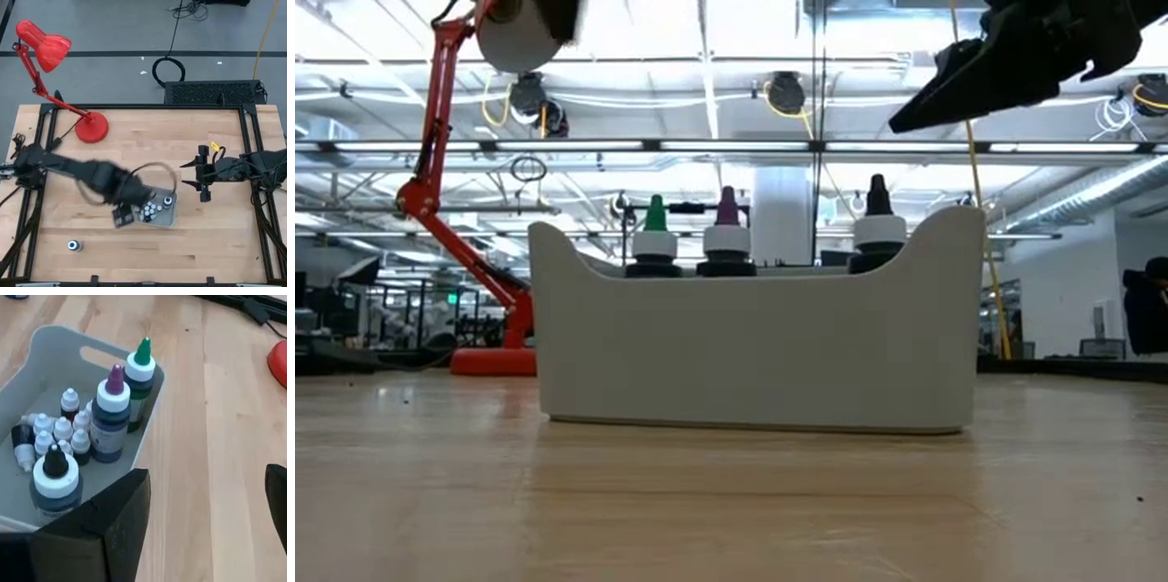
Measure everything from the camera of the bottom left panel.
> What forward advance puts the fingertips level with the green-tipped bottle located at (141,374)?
Approximately 17.0 centimetres.
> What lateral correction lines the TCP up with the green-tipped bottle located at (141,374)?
Estimate: 4.8 centimetres left.
